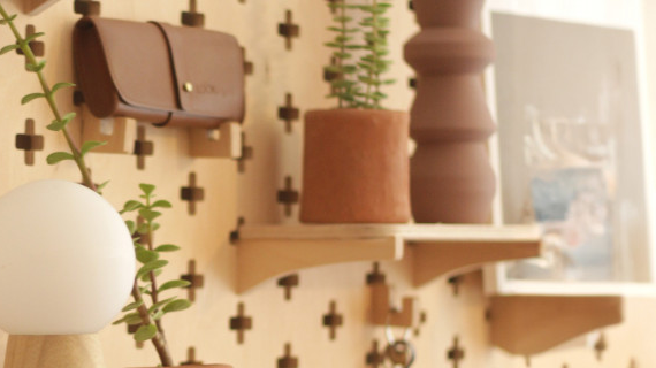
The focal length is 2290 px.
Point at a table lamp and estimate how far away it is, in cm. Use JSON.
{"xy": [54, 347], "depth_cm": 171.1}
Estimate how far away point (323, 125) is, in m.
2.044
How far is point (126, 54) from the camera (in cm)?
190.7
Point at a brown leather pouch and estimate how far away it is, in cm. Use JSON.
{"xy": [159, 73], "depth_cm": 192.9}
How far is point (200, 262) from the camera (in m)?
2.027
